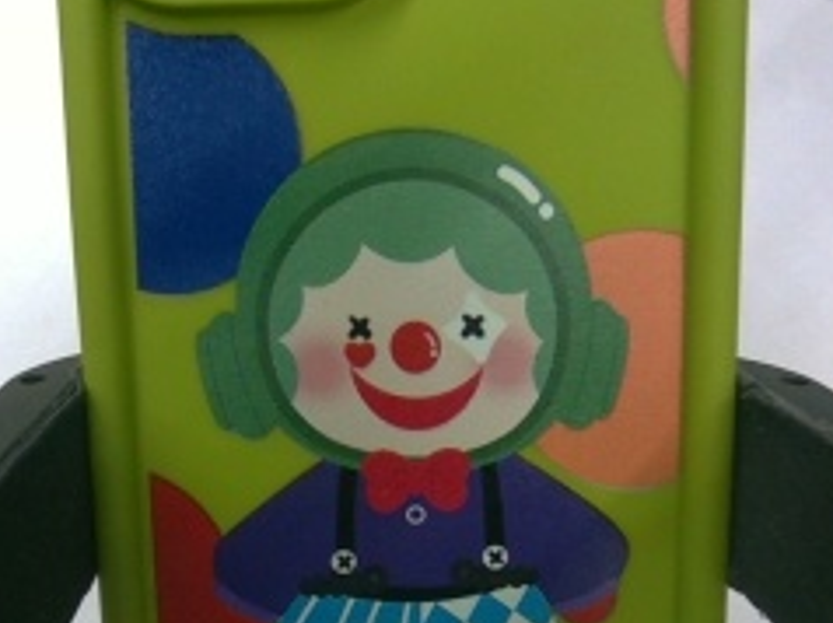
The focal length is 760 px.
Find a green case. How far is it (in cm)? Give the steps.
Location: (404, 113)
Endpoints: (85, 343), (733, 343)
Span in the image = 733 - 85 = 648 px
Real span ~ 6.8 cm
Distance = focal length * real span / span in the image = 760 * 6.8 / 648 = 8.0 cm
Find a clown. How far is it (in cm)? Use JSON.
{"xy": [418, 337], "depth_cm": 7.9}
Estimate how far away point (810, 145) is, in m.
0.23
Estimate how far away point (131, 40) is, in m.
0.07
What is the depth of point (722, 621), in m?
0.09
